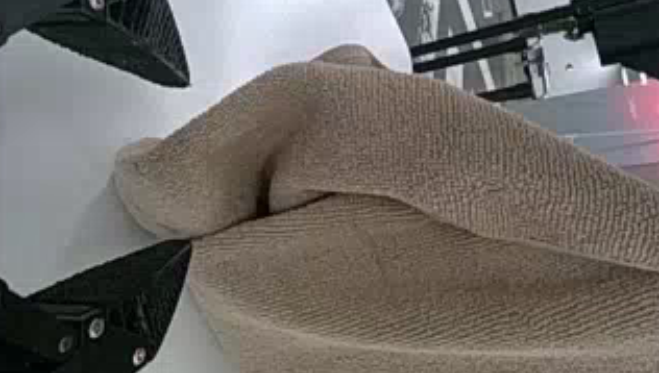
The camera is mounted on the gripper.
Q: Check: point (549, 44) nearer than 20 m to camera?
A: yes
Q: Check: point (434, 61) nearer than 1.2 m to camera?
A: no
Q: Check: point (276, 17) nearer than 0.29 m to camera?
A: no
Q: Check: point (357, 42) nearer than 0.9 m to camera?
A: yes
Q: Check: point (343, 17) nearer than 0.77 m to camera?
A: yes
Q: Check: point (551, 48) nearer than 6 m to camera?
A: no
Q: How far do you reckon point (357, 42) is from point (276, 17)?
A: around 0.17 m
Q: I'd like the distance from the camera to point (591, 132).
A: around 2.28 m
